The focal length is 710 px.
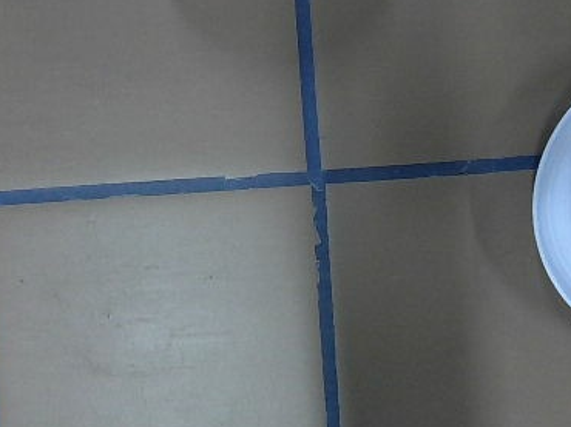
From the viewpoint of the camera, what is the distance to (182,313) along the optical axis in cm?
50.6

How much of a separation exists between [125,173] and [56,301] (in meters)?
0.103

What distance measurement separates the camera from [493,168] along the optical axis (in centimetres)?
49.4

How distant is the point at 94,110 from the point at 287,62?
13.6 cm

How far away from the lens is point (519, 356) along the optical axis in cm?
50.5

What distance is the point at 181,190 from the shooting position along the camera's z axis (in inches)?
19.61

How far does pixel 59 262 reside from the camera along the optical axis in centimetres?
50.4

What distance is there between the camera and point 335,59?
488mm

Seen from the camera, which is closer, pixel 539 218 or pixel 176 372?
pixel 539 218

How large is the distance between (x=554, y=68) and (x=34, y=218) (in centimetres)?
37.4

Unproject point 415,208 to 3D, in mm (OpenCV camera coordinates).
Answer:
(91, -3, 497)

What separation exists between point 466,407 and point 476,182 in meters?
0.162

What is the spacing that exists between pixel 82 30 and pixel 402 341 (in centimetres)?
30.9

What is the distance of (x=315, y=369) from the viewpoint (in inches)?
20.00

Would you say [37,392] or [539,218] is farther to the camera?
[37,392]

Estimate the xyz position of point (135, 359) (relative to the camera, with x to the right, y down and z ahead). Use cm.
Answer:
(-10.6, 10.4, 50.9)

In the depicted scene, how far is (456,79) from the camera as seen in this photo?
48.8 cm

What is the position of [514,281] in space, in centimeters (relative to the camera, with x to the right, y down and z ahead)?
(16.3, 4.8, 50.1)

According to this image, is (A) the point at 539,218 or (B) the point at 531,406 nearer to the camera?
(A) the point at 539,218

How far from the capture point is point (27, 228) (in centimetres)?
50.2

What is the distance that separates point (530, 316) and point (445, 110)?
0.522 feet
